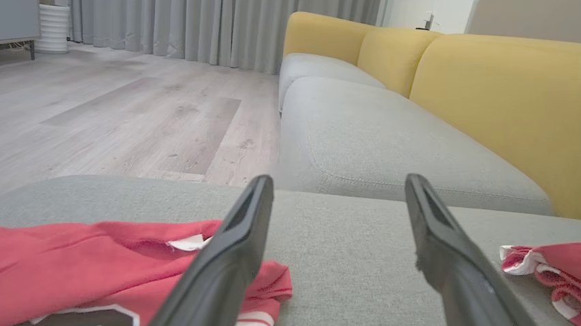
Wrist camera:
the yellow backrest @ <569, 106> depth estimate (m): 0.68
the point at <489, 85> depth estimate (m): 0.99
the point at <509, 92> depth estimate (m): 0.89
the point at <155, 2> depth estimate (m): 3.35
the point at <375, 24> depth estimate (m): 3.43
the point at <46, 65> depth estimate (m): 2.43
camera-to-point at <579, 259> distance (m): 0.24
the point at <367, 4> z distance from camera (m): 3.40
